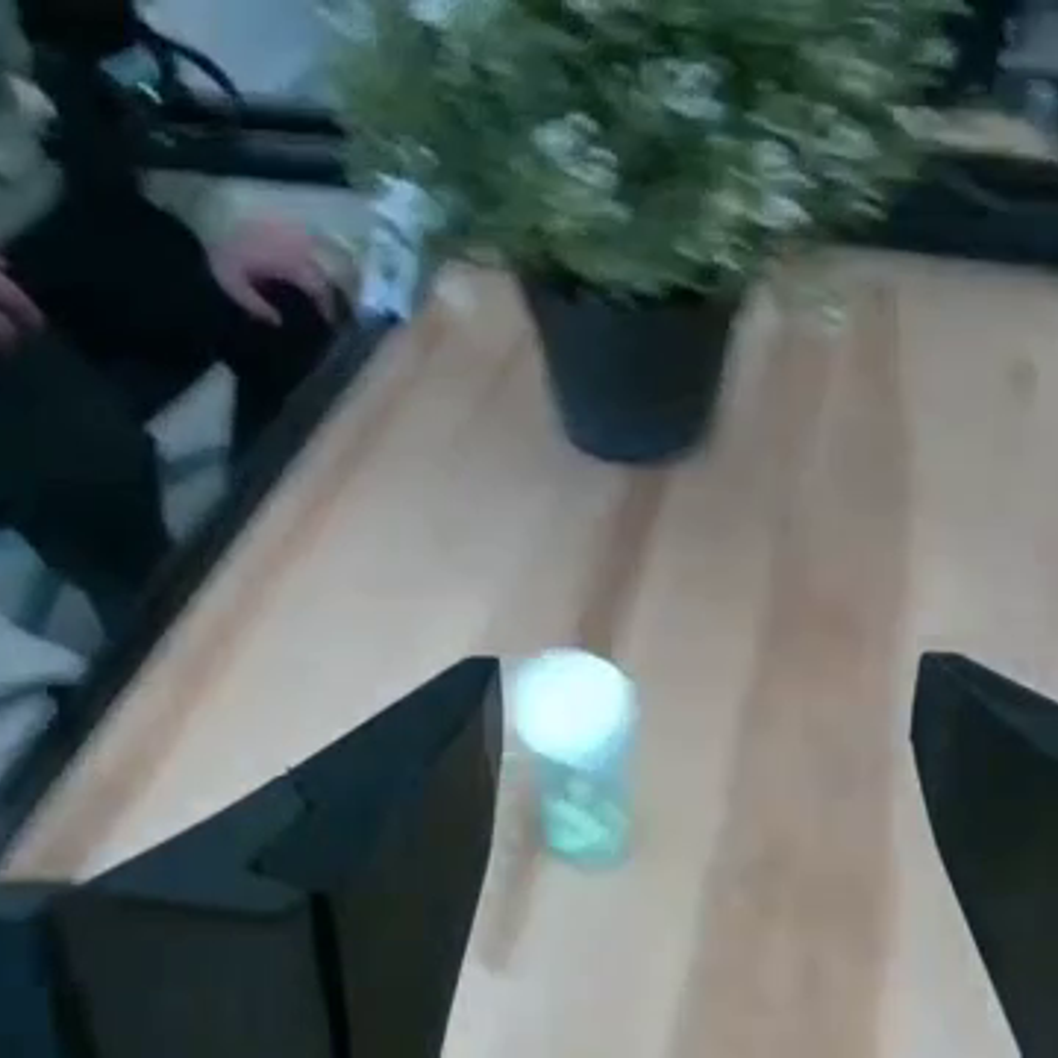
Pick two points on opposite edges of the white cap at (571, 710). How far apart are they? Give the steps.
Physical size ≈ 2.7 cm
Endpoints: (571, 650), (571, 765)
Size in the image = 765 - 650 = 115 px
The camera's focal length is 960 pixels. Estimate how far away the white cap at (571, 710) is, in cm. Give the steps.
Depth = focal length * physical size / size in the image = 960 * 2.7 / 115 = 22.5 cm
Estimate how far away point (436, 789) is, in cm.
7.8
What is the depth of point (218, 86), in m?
0.560
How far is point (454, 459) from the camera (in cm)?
37.0
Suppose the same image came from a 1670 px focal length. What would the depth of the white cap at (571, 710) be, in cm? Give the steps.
Depth = focal length * physical size / size in the image = 1670 * 2.7 / 115 = 39.2 cm
